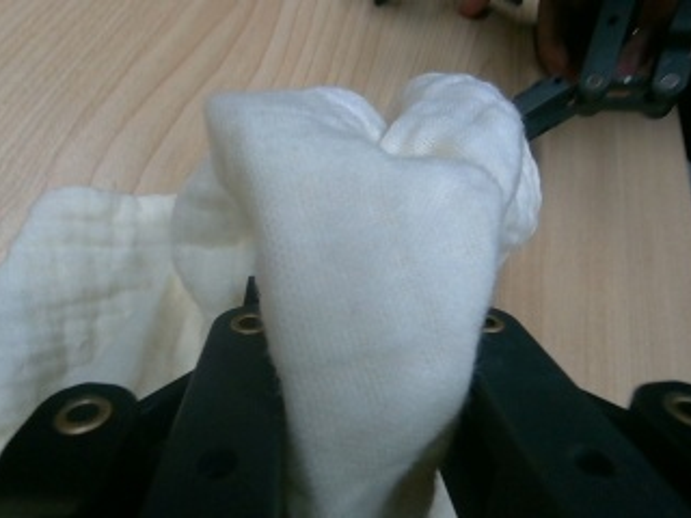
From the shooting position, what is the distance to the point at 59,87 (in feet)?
0.51

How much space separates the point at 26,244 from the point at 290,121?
0.09m

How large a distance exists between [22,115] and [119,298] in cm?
8.1

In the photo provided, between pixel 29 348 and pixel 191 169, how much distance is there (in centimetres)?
8.1

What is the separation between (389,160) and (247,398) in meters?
0.04

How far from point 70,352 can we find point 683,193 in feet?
0.92

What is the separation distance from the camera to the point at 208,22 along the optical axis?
7.64 inches

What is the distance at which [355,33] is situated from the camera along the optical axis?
22.3 centimetres

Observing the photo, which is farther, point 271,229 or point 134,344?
point 134,344

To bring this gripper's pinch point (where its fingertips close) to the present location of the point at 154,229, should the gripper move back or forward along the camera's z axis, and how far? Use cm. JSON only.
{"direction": "forward", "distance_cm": 1.9}

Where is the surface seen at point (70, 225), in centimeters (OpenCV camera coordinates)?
(-7.4, -0.9, 11.9)

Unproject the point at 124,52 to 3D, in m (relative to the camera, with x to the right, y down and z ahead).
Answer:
(-0.085, -0.079, 0.171)

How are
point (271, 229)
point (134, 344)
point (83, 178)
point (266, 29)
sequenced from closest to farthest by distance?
1. point (271, 229)
2. point (134, 344)
3. point (83, 178)
4. point (266, 29)

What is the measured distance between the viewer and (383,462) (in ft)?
0.22

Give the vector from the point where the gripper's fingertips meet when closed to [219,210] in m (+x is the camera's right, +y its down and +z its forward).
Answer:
(-0.032, -0.018, 0.000)

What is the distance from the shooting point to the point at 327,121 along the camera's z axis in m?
0.08

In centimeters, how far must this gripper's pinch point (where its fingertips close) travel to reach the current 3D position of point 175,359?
4.9

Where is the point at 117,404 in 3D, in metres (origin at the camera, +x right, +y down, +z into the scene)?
(-0.031, 0.020, 0.061)

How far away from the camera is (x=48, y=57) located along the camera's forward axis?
0.16 m

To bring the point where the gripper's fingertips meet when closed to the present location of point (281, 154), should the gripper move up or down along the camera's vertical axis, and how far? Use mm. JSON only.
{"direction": "up", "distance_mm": 23}

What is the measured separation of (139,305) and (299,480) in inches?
2.98

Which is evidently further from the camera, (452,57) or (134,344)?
(452,57)

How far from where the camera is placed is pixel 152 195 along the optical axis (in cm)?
14.8

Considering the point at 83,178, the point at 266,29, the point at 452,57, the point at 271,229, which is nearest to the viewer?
the point at 271,229

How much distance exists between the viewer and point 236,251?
120mm

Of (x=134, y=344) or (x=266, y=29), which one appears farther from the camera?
(x=266, y=29)

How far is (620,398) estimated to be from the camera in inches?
6.93
